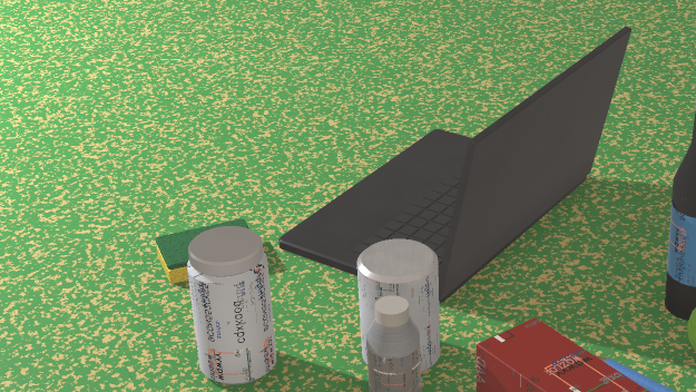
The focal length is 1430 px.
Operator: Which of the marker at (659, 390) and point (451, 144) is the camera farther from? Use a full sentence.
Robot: Out of the marker at (659, 390) and point (451, 144), the one further from the camera is point (451, 144).
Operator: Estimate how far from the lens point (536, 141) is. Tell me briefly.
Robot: The camera's distance to point (536, 141) comes out to 1.44 m.
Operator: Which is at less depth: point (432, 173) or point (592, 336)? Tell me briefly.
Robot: Depth-wise, of point (432, 173) and point (592, 336), the nearer is point (592, 336).
